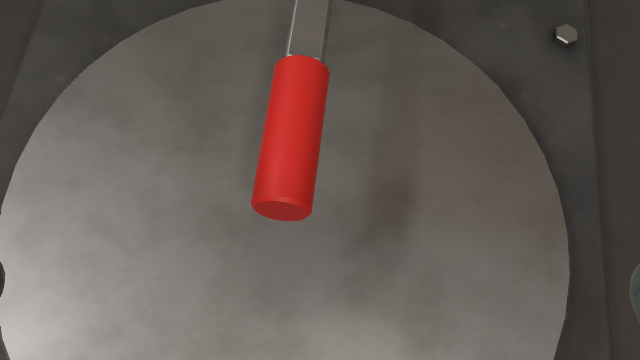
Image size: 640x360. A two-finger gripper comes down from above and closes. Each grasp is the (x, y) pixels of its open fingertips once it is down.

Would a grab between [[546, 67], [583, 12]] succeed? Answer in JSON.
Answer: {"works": true}

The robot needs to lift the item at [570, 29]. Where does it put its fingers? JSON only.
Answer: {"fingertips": [[537, 23], [589, 53]]}

